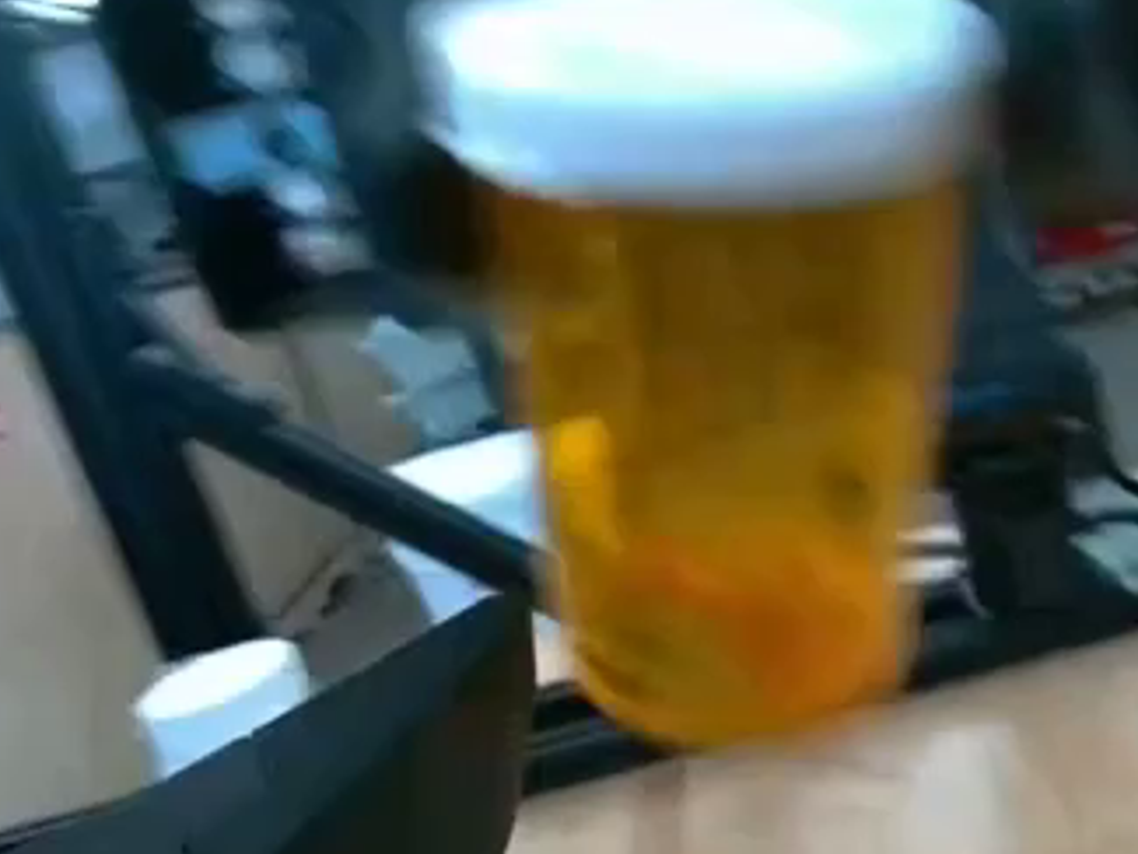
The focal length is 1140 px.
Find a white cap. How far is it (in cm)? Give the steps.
Pixel: (232, 687)
Endpoints: (146, 733), (299, 656)
Size in the image = sqrt((299 - 146)^2 + (733 - 656)^2) = 171 px
True size: about 5.2 cm
Distance from the camera = focal length * true size / size in the image = 1140 * 5.2 / 171 = 34.7 cm
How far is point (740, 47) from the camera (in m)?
0.092
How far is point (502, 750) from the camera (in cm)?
9.5
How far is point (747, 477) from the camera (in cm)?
9.9
